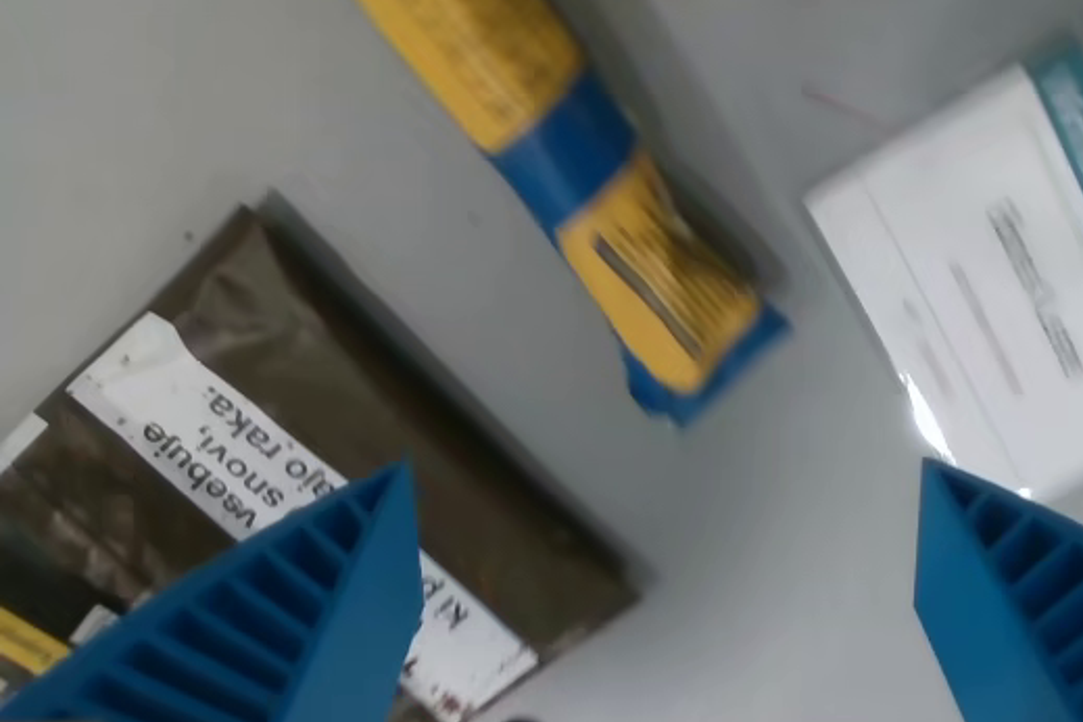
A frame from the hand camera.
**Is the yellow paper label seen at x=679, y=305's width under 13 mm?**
No

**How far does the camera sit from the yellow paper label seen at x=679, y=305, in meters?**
About 0.292 m

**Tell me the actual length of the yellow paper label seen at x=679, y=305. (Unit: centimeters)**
About 4.9 cm

